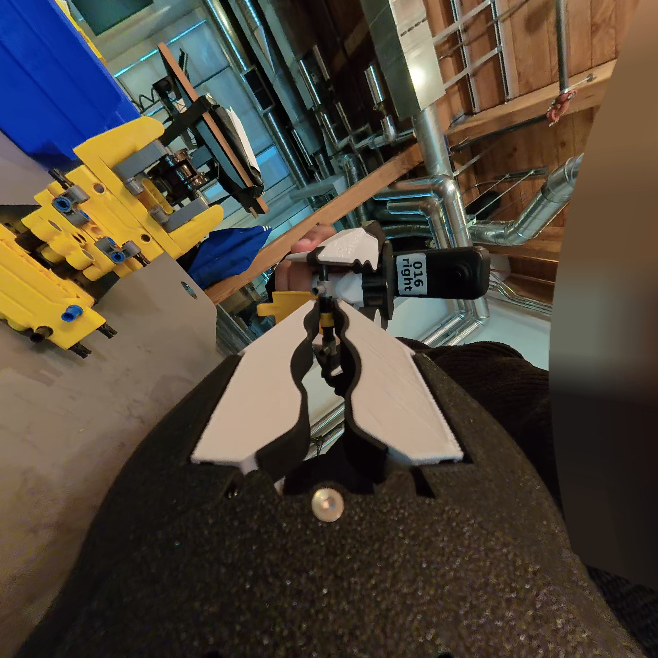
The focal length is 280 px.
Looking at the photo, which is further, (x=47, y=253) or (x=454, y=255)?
(x=454, y=255)

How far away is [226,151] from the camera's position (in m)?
1.331

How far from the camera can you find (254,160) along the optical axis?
1.457m

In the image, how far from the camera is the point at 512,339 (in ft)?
9.221

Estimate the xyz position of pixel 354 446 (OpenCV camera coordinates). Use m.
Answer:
(0.007, 0.031, 0.073)

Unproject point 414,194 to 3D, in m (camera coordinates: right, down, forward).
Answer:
(0.824, -1.298, 2.670)

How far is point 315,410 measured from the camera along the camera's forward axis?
10.924 ft

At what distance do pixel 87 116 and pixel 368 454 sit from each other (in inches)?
14.58

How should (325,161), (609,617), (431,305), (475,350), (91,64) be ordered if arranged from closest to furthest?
(609,617)
(91,64)
(475,350)
(431,305)
(325,161)

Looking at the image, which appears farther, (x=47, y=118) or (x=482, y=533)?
(x=47, y=118)

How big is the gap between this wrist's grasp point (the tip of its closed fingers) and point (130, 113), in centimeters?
48.7

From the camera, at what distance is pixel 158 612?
40 millimetres

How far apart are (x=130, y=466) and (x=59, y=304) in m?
0.115

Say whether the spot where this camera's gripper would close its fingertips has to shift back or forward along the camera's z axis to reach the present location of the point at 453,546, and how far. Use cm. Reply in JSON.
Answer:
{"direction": "back", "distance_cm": 10.6}

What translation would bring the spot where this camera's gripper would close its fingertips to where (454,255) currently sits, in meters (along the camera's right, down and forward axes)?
(0.107, -0.049, 0.084)

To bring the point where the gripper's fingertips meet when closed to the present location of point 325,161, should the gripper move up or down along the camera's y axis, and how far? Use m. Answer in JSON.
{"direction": "up", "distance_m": 2.949}

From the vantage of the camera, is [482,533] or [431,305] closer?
[482,533]

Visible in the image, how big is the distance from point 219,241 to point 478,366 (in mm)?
1867

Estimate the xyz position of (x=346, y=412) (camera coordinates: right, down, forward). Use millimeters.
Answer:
(5, 23, 75)

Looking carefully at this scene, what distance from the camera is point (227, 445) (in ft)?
0.217

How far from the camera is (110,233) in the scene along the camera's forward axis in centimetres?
16.4

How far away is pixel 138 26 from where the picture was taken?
458.8 cm

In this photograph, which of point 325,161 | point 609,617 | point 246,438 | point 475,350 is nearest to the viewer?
point 609,617

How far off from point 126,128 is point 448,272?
24.4 centimetres

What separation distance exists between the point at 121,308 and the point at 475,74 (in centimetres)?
355.7

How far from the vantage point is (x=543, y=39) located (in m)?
1.990

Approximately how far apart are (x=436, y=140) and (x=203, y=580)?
3027 millimetres
